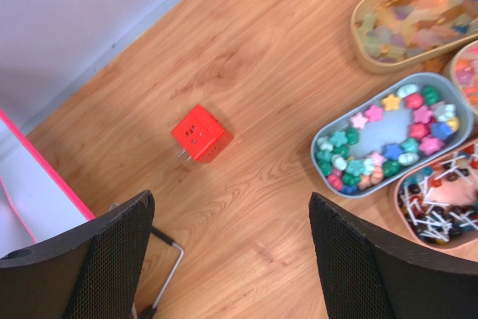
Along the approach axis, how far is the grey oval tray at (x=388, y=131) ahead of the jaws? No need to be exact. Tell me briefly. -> Estimated 215 millimeters.
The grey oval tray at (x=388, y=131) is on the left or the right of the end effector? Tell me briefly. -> That's right.
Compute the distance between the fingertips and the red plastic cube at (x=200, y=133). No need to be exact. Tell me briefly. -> Around 283 millimeters, I'd say.
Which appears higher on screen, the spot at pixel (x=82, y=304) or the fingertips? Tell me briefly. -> The fingertips are higher in the image.
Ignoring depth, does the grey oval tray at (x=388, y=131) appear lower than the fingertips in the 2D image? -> No.
